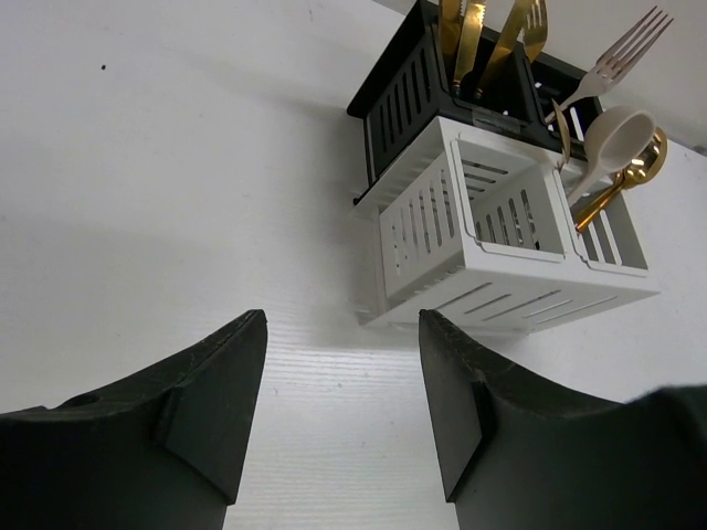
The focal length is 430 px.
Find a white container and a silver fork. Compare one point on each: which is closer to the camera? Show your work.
White container: at (477, 243), depth ≈ 24.9 cm
Silver fork: at (616, 61), depth ≈ 36.7 cm
Comparison: 24.9 < 36.7
Answer: white container
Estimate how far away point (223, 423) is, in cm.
10.4
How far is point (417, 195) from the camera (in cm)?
31.2
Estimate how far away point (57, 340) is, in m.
0.25
